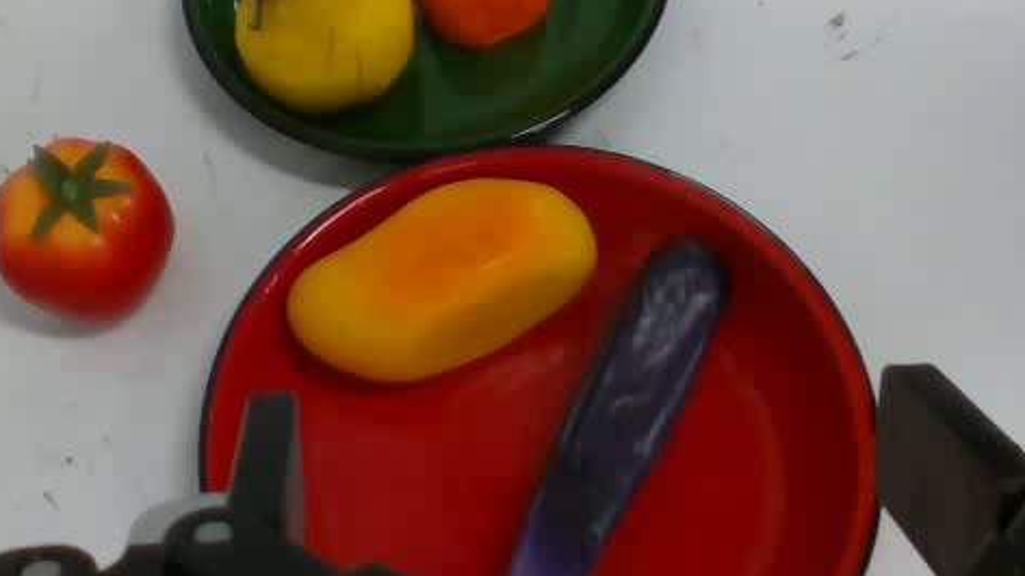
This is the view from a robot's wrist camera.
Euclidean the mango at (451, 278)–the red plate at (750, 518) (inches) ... 5.5
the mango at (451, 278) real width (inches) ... 2.6
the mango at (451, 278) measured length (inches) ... 4.5
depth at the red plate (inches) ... 18.9
